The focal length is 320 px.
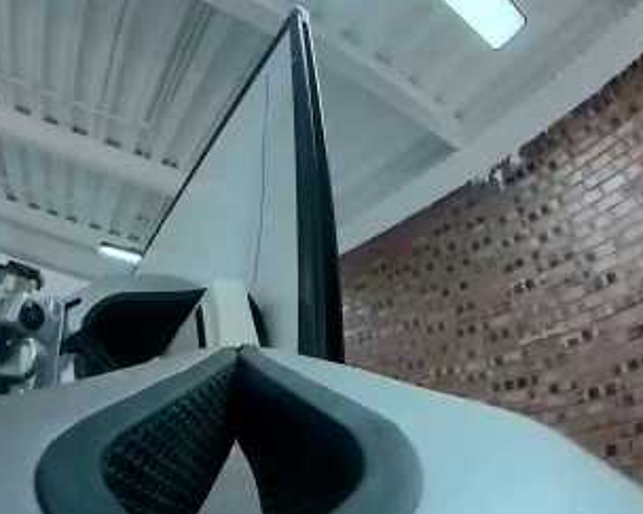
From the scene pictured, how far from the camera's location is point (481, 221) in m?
1.918

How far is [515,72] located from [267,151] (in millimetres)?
2236

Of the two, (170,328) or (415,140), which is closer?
(170,328)

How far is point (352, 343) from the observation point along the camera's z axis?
2.543 m

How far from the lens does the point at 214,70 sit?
1.583 meters

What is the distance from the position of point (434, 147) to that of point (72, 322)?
2482 mm

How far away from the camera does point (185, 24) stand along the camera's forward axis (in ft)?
4.191

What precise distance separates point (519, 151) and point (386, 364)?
1564 millimetres

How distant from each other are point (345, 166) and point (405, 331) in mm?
1304

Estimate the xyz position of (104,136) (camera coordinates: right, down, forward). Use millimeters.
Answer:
(-1660, -889, 1961)

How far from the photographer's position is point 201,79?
1.620 meters

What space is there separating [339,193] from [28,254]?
373.1 cm

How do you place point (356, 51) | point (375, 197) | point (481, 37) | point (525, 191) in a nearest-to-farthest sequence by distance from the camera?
point (481, 37), point (356, 51), point (525, 191), point (375, 197)

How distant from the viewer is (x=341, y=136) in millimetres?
2238

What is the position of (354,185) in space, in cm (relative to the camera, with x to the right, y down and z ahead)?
(29.7, -61.4, 278.0)

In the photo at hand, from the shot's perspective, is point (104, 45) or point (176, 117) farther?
point (176, 117)

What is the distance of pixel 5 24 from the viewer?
0.945m

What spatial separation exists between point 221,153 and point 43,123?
2466 millimetres

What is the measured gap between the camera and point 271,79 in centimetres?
32.0

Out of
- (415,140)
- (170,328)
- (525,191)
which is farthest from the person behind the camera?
(415,140)

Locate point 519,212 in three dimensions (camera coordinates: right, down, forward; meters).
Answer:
(1.110, -0.201, 1.730)

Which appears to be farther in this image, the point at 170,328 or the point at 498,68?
the point at 498,68

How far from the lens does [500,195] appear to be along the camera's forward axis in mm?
1837
